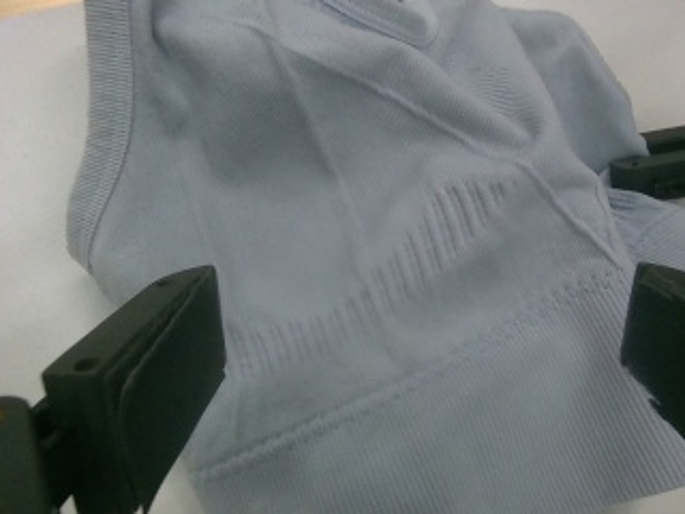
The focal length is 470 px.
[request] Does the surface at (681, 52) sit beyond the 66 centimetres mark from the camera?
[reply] no
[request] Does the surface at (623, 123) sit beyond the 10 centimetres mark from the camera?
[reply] yes
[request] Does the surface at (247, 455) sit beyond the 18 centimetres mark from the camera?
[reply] no
